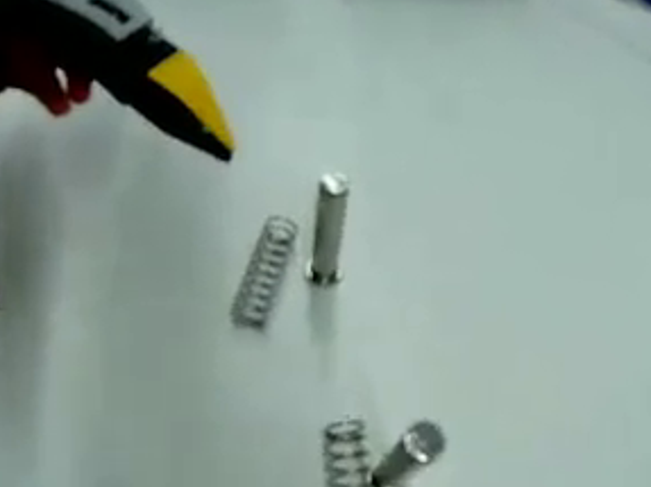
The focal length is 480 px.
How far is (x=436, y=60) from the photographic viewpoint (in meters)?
0.358

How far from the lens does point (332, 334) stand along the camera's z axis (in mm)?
198

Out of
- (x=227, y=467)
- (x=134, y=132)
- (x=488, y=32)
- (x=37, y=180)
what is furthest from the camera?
(x=488, y=32)

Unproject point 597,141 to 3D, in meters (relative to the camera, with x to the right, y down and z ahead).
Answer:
(0.202, -0.085, 0.316)

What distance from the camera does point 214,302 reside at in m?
0.204

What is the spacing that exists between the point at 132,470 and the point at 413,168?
21.0 cm

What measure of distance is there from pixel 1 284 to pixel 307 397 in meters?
0.166

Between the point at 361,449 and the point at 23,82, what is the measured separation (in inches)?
9.44

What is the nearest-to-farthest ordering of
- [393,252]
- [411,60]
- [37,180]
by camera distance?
[393,252] → [37,180] → [411,60]

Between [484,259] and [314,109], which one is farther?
[314,109]

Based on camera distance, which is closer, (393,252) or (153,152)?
(393,252)

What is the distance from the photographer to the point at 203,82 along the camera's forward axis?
0.172m

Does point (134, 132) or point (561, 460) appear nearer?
point (561, 460)

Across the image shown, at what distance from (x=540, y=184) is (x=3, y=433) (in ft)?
1.031

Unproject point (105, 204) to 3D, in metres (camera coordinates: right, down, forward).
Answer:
(-0.117, -0.024, 0.237)

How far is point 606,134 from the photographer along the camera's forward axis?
0.324 metres

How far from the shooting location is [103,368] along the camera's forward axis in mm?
180

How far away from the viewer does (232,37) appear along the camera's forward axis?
0.361 metres

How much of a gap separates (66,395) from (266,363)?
87 millimetres

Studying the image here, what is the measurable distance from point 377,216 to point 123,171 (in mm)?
144

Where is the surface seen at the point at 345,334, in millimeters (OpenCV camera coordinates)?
(9, 38, 198)

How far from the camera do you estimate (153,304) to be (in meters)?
0.201

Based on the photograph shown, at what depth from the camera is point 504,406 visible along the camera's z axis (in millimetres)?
181
